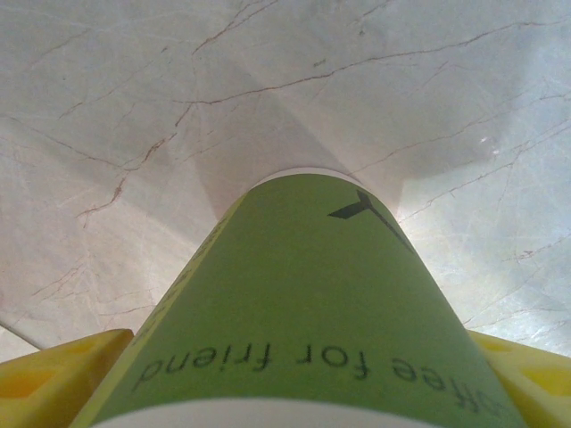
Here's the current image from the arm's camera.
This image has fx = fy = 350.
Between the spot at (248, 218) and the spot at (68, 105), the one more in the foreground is the spot at (248, 218).
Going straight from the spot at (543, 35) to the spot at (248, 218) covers 9.8 cm.
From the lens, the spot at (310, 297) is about 6.0 cm away.
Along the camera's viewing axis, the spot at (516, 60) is 10.2 cm out.
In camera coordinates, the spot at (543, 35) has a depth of 9.9 cm.
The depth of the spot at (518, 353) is 7.4 cm.
